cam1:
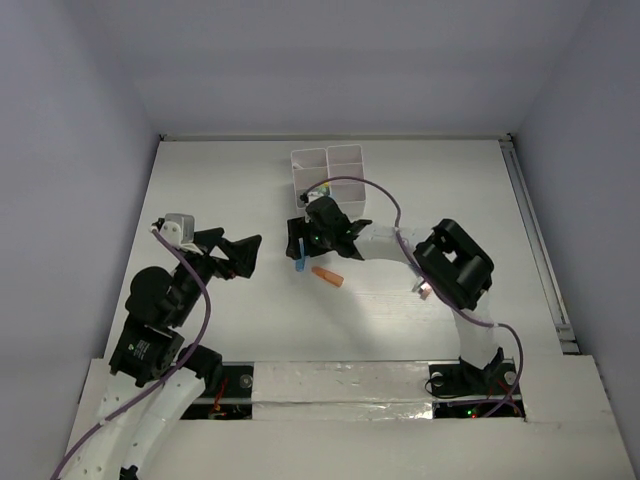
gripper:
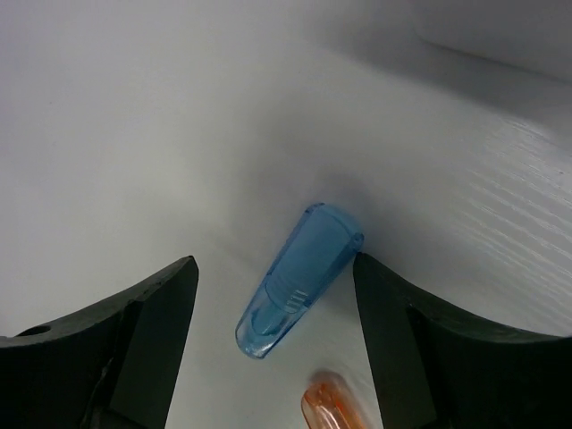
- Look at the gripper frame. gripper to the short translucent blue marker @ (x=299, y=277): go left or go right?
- right
